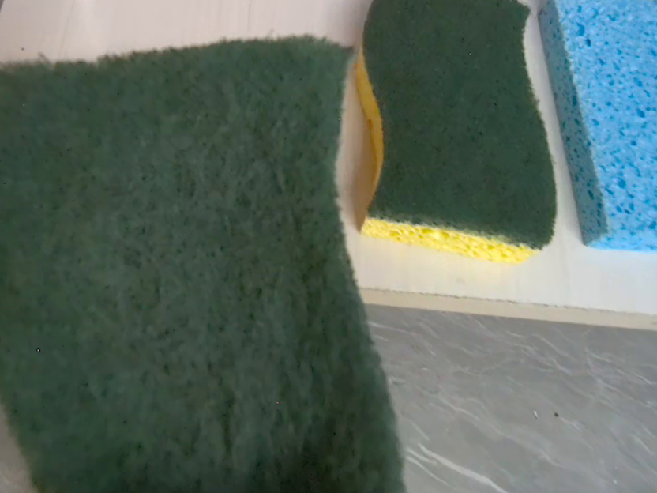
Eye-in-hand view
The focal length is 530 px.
Input: Say the depth of point column 174, row 213. Tell me briefly.
Output: Maybe 8.3 centimetres.
Input: Give me the direct distance from point column 451, row 472 to point column 219, row 135. Tell me briefly.
Output: Close to 22.0 centimetres.
Input: Looking at this photo, what's the depth of point column 451, row 472? Tell me briefly.
Output: Estimated at 26.1 centimetres.
Input: How far is point column 572, row 280 away from point column 398, row 117? Tell me briefly.
Output: Approximately 9.2 centimetres.
Input: Point column 219, row 135 is how far from the camera? Tell me briefly.
Output: Point column 219, row 135 sits about 8.7 centimetres away.
Input: Where along the depth axis is point column 398, row 117, counting from the camera? Tell me briefly.
Output: Its depth is about 21.6 centimetres.
